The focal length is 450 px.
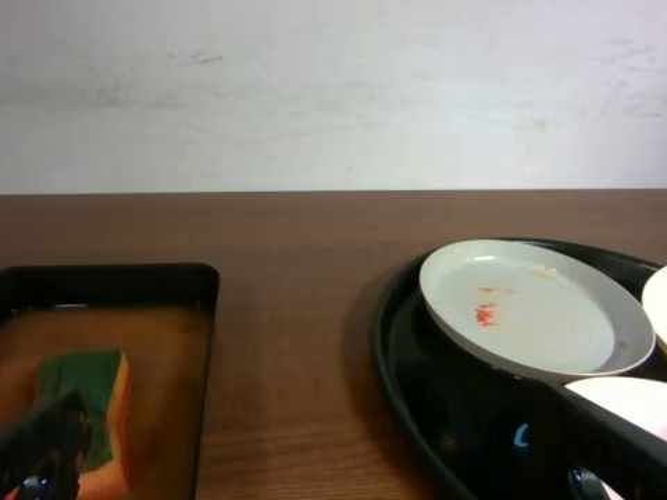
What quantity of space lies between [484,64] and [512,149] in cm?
13.0

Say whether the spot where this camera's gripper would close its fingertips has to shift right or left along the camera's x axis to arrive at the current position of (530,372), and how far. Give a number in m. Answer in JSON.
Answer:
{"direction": "right", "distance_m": 0.145}

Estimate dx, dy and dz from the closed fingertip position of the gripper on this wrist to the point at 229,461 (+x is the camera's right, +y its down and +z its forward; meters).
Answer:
(-0.057, 0.093, 0.171)

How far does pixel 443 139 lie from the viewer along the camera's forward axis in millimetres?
622

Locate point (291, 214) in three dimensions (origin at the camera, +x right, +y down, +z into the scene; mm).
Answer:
(-53, -44, 562)

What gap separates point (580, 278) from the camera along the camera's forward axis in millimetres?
441

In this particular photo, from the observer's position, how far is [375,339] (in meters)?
0.338

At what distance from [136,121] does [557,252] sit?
0.506 meters

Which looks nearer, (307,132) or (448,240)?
(448,240)

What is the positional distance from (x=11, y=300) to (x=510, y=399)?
39.2cm

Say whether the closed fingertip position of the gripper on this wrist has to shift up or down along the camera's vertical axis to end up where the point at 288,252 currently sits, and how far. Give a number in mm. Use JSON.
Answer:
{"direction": "up", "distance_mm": 32}

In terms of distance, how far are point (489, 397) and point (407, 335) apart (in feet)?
0.257

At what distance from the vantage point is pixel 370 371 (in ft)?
1.118

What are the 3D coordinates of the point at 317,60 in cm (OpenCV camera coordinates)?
(-2.0, -22.9, 54.3)

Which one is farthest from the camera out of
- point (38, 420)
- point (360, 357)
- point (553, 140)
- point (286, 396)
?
point (553, 140)

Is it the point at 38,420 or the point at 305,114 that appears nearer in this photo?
the point at 38,420

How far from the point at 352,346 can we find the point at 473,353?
9.2cm

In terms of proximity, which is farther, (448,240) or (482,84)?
(482,84)

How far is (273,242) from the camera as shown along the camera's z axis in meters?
0.500

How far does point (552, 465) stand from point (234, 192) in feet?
1.844

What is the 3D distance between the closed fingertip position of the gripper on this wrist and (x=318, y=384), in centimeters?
23.9

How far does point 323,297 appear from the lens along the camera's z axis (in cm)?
41.6

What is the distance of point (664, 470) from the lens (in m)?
0.063

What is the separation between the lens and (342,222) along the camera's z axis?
21.73 inches

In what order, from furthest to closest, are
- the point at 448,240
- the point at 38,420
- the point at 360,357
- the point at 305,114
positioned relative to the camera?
1. the point at 305,114
2. the point at 448,240
3. the point at 360,357
4. the point at 38,420

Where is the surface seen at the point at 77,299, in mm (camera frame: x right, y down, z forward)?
(-215, 41, 367)

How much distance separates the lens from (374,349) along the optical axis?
13.00 inches
